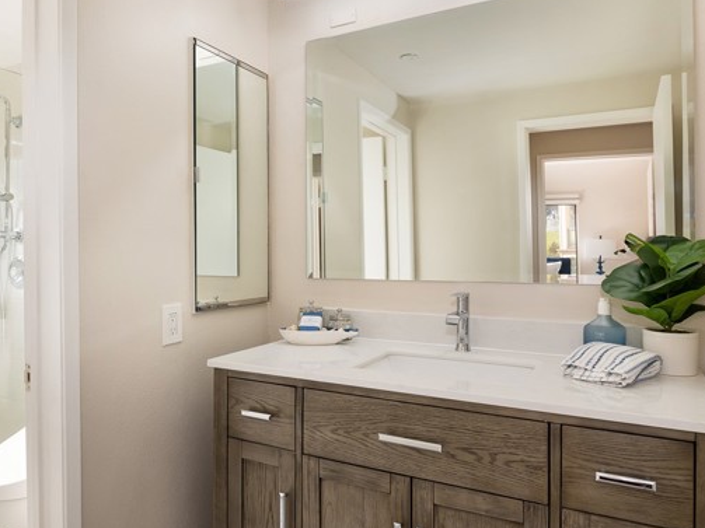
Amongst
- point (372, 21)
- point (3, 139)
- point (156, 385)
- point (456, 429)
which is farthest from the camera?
point (3, 139)

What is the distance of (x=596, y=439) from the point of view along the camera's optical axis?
108cm

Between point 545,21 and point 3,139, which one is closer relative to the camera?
point 545,21

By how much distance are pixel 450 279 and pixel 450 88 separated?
2.23 feet

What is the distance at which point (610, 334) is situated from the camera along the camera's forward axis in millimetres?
1494

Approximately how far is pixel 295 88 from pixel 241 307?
2.99 ft

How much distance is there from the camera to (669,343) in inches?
54.0

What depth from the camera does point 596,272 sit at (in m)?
1.62

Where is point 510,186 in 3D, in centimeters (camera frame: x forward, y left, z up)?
(173, -53, 26)

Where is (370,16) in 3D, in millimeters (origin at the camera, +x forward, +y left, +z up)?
(1966, -69, 943)

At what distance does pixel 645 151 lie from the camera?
1566 millimetres

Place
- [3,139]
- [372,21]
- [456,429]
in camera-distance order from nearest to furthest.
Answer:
[456,429]
[372,21]
[3,139]

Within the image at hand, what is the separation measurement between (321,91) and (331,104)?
0.06 meters

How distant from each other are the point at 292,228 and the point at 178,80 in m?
0.70

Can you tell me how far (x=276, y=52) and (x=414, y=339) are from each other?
1.30 metres

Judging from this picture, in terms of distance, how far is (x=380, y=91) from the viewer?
1.96 meters

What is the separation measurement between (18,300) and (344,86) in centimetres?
194

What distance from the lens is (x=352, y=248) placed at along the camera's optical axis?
2008 mm

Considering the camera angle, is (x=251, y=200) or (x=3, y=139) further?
(x=3, y=139)

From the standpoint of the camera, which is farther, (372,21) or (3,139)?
(3,139)

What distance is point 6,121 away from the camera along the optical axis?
256cm

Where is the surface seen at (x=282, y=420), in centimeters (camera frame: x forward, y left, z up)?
(143, 20, -45)

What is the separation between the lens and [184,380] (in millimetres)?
1705
